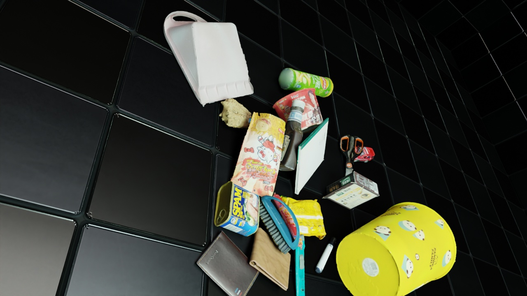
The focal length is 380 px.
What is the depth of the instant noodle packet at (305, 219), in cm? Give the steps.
Edge pixels: (280, 196), (323, 238)
Actual size across the view: about 15.2 cm
Size in pixels = sqrt((323 - 280)^2 + (238 - 196)^2) = 60 px
Distance = focal length * actual size / size in pixels = 380 * 15.2 / 60 = 96.3 cm
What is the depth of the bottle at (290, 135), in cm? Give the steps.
Edge pixels: (298, 99), (288, 171)
Actual size across the view: about 19.7 cm
Size in pixels = sqrt((298 - 288)^2 + (171 - 99)^2) = 73 px
Distance = focal length * actual size / size in pixels = 380 * 19.7 / 73 = 102.5 cm
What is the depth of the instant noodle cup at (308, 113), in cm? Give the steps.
Edge pixels: (273, 108), (315, 95)
Actual size across the view: about 13.2 cm
Size in pixels = sqrt((315 - 273)^2 + (108 - 95)^2) = 44 px
Distance = focal length * actual size / size in pixels = 380 * 13.2 / 44 = 114.0 cm
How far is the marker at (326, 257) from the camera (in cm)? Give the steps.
Edge pixels: (333, 237), (317, 273)
Actual size across the view: about 10.3 cm
Size in pixels = sqrt((333 - 317)^2 + (273 - 237)^2) = 39 px
Distance = focal length * actual size / size in pixels = 380 * 10.3 / 39 = 100.4 cm
